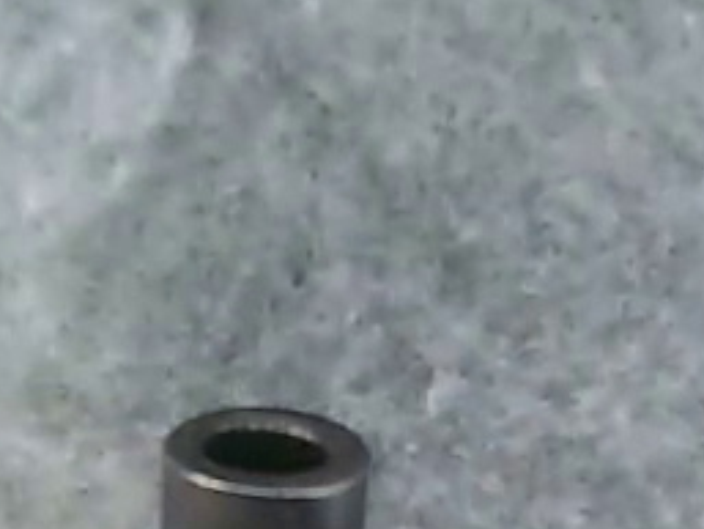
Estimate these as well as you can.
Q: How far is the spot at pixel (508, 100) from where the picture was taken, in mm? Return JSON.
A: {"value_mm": 131}
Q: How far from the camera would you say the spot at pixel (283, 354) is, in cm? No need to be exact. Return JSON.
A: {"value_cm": 13}
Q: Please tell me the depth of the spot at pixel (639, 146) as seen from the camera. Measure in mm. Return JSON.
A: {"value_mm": 132}
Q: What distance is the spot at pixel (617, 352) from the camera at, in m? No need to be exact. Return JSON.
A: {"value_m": 0.13}
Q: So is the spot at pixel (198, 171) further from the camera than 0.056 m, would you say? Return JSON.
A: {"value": true}
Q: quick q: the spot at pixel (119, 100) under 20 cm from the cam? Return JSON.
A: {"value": true}
